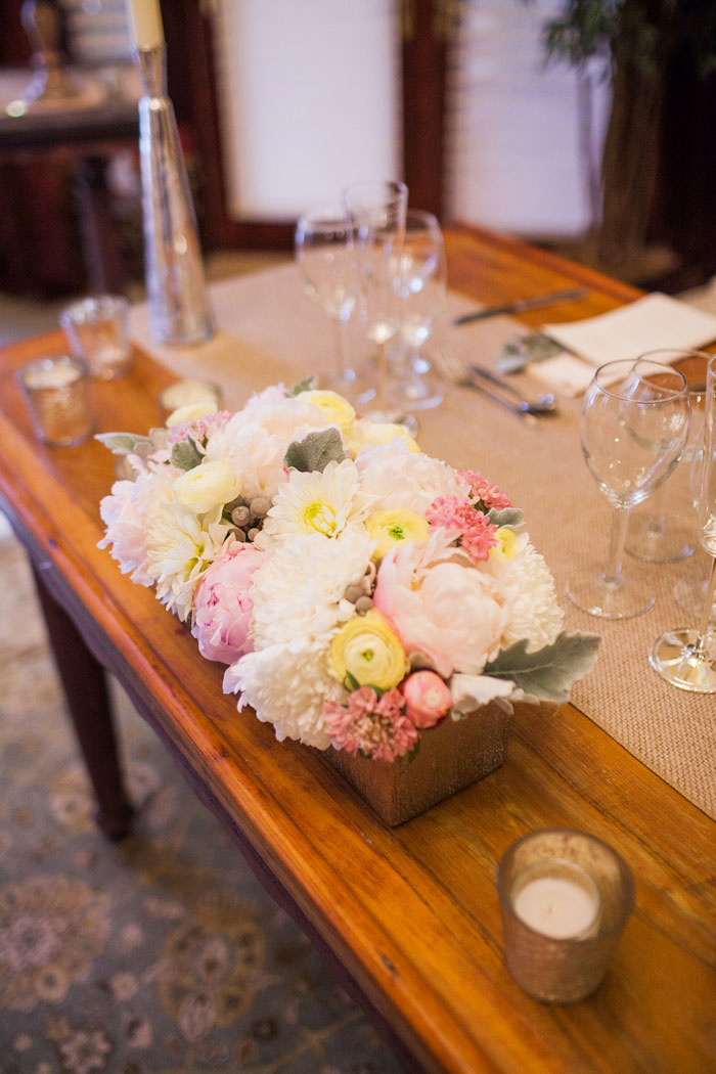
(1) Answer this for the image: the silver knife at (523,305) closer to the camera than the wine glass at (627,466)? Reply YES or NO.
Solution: NO
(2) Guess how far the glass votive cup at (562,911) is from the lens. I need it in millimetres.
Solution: 728 millimetres
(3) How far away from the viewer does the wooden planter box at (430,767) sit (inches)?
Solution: 31.2 inches
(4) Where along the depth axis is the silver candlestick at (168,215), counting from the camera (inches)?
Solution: 52.2 inches
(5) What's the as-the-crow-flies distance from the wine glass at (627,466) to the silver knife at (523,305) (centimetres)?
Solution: 51.7 centimetres
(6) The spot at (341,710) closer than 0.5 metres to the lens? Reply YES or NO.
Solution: NO
